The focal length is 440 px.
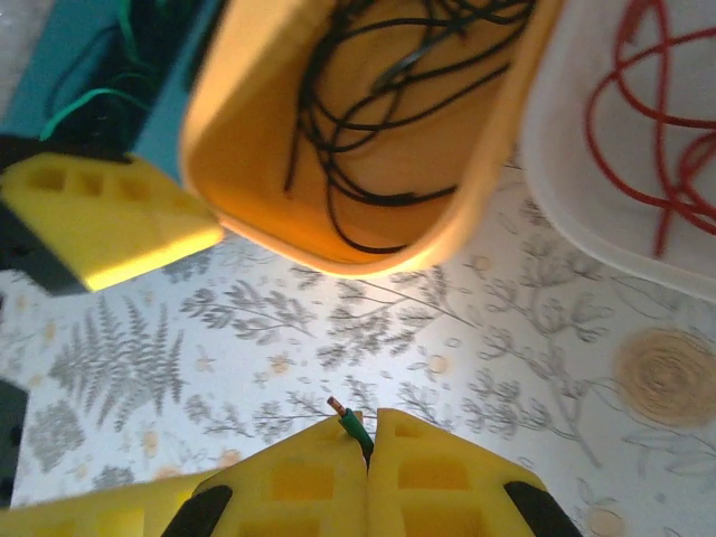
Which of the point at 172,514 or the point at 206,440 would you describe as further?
the point at 206,440

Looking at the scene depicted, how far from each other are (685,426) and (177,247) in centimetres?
20.7

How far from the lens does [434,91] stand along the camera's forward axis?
0.23 metres

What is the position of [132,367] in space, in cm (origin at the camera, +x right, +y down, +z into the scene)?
(-16.7, 7.3, 31.7)

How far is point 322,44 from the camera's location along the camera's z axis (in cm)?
26.7

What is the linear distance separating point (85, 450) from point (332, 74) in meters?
0.33

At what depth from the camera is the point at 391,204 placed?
0.23m

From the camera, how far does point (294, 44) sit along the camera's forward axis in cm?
26.1

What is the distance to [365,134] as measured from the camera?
0.25m

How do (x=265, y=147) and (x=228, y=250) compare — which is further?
(x=228, y=250)

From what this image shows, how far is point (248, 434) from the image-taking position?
262 millimetres

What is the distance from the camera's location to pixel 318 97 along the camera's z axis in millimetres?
264

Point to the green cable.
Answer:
(355,426)

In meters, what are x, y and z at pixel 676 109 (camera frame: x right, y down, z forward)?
(0.133, -0.067, 0.182)

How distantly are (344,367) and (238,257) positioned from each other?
104 millimetres

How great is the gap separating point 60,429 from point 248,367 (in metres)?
0.20

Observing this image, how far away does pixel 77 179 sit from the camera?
0.453ft

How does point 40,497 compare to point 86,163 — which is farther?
point 40,497
